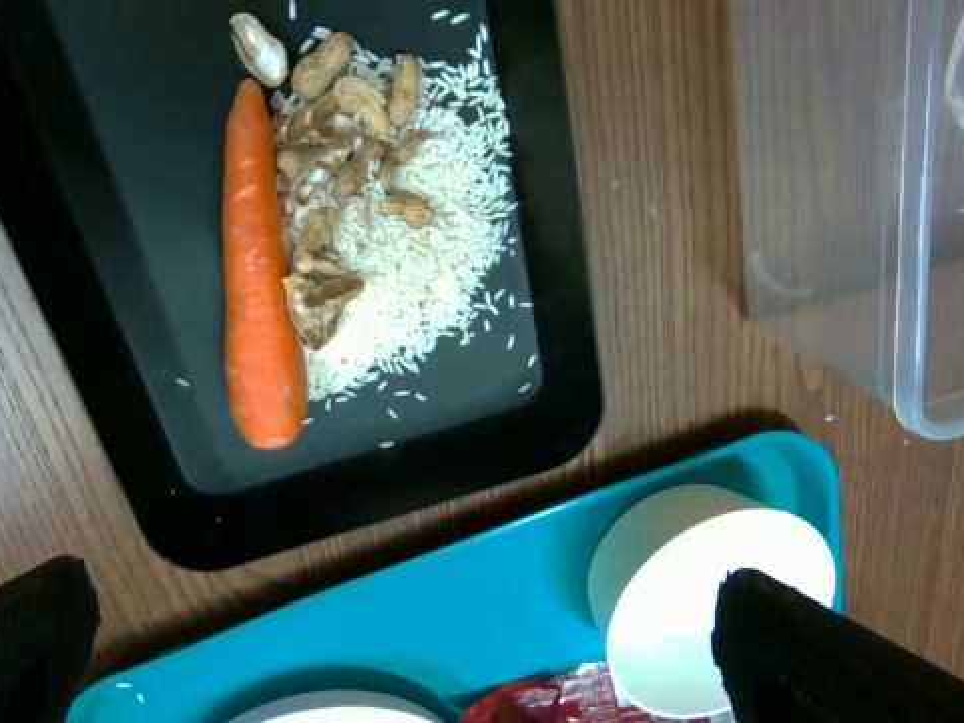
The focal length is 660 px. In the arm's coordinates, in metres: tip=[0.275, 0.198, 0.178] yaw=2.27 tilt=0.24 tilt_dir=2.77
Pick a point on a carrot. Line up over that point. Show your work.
Carrot: pixel (262, 272)
Spot straight below the gripper: (313, 313)
Gap right in the image ≈ -0.018 m
Gap up in the image ≈ 0.016 m
Image right, in the arm's axes = (cos(yaw), sin(yaw)) = (cos(2.27), sin(2.27)) = (-0.644, 0.765)
Image up, in the arm's axes = (-sin(yaw), cos(yaw)) = (-0.765, -0.644)
Move = gap right × image right + gap up × image up = -0.018 × (-0.644, 0.765) + 0.016 × (-0.765, -0.644) = (-0.001, -0.024) m
Goal = tip + move = (0.275, 0.198) + (-0.001, -0.024) = (0.274, 0.174) m
Length of the move = √((-0.001)² + (-0.024)²) = 0.024 m
Lined up before the move (within 0.02 m)? 0.024 ≥ 0.02, so no
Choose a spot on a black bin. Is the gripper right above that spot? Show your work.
Black bin: pixel (145, 402)
Spot straight below the gripper: (313, 313)
Gap right in the image ≈ -0.067 m
Gap up in the image ≈ -0.041 m
Image right, in the arm's axes = (cos(yaw), sin(yaw)) = (cos(2.27), sin(2.27)) = (-0.644, 0.765)
Image up, in the arm's axes = (-sin(yaw), cos(yaw)) = (-0.765, -0.644)
Move = gap right × image right + gap up × image up = -0.067 × (-0.644, 0.765) + (-0.041) × (-0.765, -0.644) = (0.075, -0.025) m
Goal = tip + move = (0.275, 0.198) + (0.075, -0.025) = (0.350, 0.173) m
Length of the move = √(0.075² + (-0.025)²) = 0.079 m
Lined up (within 0.02 m)? 0.079 ≥ 0.02, so no
